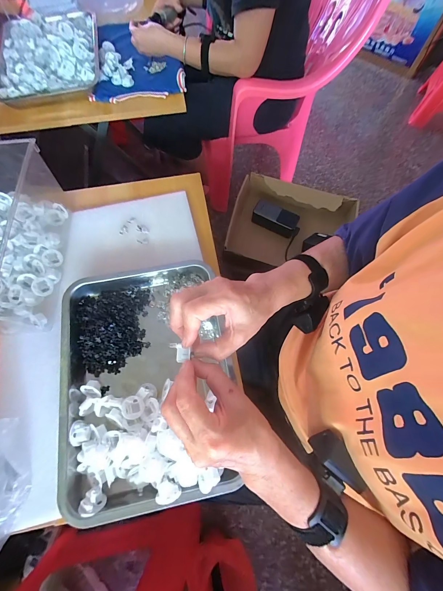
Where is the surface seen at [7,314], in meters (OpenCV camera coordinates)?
(-0.392, 0.035, 0.470)

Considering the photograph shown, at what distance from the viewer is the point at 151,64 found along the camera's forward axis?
74.8 cm

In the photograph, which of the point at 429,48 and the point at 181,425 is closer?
the point at 181,425

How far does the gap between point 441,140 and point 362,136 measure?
0.42 m

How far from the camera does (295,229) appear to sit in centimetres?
78.8

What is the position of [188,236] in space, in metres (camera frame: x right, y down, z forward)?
(-0.071, -0.125, 0.548)

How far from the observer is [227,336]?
282 millimetres

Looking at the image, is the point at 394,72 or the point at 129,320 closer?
the point at 129,320

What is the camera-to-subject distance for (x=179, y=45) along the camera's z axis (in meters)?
0.70

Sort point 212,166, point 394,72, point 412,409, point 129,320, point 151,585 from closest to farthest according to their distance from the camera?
point 412,409 → point 129,320 → point 151,585 → point 212,166 → point 394,72

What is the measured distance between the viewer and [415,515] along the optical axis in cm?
22.0

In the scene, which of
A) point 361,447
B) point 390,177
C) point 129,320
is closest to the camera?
point 361,447

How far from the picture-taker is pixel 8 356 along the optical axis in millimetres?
456

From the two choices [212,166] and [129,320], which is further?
[212,166]

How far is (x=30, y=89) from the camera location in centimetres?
66.6

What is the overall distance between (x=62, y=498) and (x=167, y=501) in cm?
14.8

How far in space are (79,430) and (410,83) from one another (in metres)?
2.21

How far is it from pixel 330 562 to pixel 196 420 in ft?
0.70

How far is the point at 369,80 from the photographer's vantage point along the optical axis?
1.47 m

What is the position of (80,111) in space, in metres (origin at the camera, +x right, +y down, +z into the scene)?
(-0.383, -0.499, 0.697)

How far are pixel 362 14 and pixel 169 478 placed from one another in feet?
4.07

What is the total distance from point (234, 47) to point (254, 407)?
2.809 ft

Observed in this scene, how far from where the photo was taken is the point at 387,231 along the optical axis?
0.27 metres
